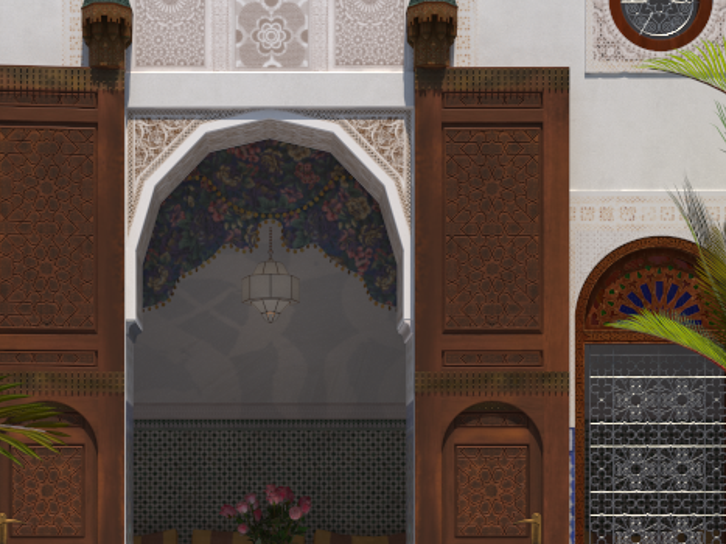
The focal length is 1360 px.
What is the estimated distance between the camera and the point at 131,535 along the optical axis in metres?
5.18

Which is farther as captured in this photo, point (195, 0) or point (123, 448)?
point (195, 0)

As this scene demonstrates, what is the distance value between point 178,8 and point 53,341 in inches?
53.0

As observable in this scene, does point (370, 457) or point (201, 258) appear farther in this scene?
point (370, 457)

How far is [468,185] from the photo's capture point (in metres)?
5.25

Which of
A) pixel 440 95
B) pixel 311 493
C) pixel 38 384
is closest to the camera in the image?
pixel 38 384

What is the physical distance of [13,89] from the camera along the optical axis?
17.0 ft

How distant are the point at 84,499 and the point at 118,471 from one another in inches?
6.6

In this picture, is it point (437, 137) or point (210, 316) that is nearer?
point (437, 137)

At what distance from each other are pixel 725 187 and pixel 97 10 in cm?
243

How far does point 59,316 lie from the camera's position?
16.5ft

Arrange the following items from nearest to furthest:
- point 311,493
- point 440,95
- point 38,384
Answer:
1. point 38,384
2. point 440,95
3. point 311,493

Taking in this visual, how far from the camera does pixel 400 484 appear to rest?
24.2ft

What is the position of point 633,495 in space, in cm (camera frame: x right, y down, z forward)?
(148, 121, 745)

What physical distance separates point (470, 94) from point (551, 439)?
132cm

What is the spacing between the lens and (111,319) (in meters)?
5.07

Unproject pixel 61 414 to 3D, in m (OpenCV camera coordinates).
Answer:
(-1.12, 0.52, 4.99)

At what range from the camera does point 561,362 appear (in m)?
5.15

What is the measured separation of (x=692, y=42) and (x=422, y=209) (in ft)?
3.96

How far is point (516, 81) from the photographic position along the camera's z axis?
533 centimetres

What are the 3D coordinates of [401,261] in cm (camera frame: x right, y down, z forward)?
(15, -3, 531)

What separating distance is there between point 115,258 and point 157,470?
2473 mm

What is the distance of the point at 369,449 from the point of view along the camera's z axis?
7406 millimetres
